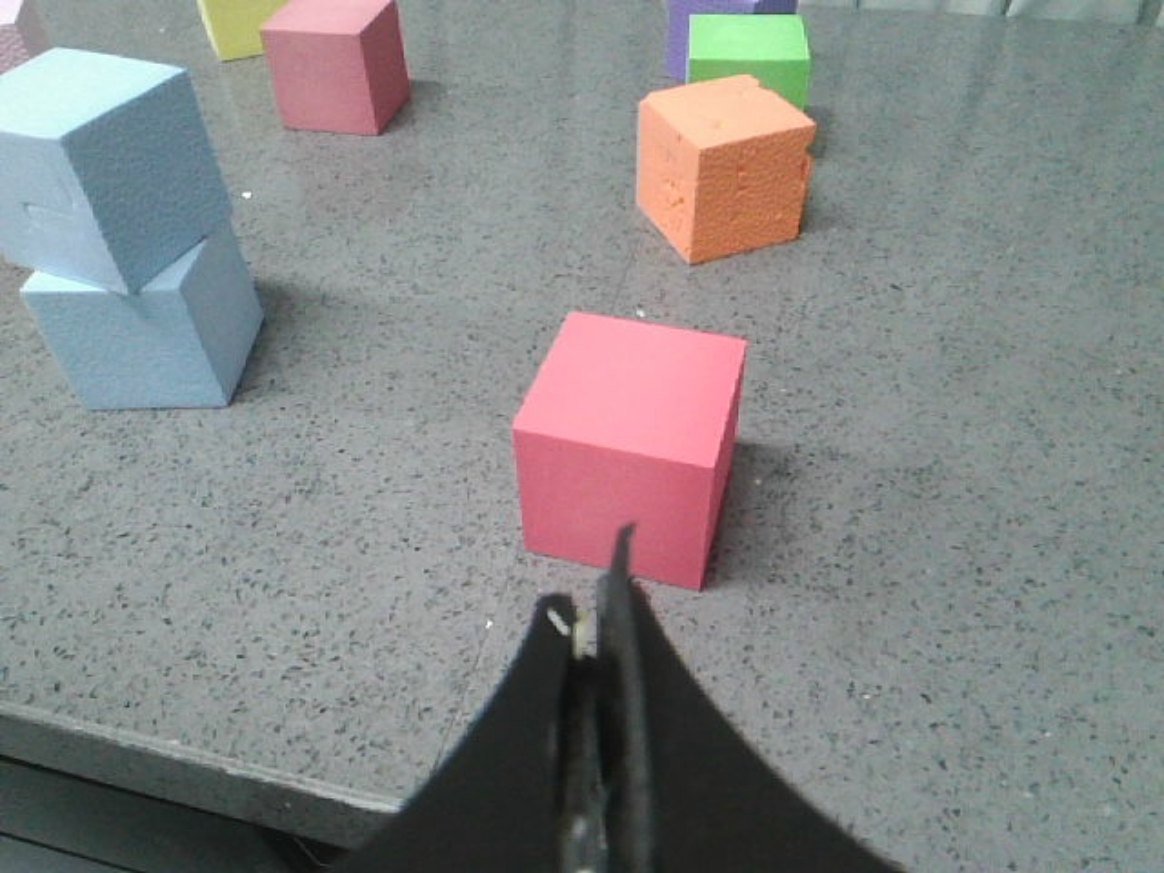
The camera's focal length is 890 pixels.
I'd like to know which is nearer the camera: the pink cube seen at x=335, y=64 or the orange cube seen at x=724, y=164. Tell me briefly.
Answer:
Looks like the orange cube.
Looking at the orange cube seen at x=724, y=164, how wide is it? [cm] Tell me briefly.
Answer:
Probably around 8.4cm.
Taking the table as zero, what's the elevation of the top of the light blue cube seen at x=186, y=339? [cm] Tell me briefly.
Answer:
It reaches 5.8cm.
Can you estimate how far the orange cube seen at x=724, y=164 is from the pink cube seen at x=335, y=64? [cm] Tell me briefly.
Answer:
roughly 24.5cm
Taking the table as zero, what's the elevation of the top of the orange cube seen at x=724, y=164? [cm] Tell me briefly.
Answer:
Its top is 6.1cm up.
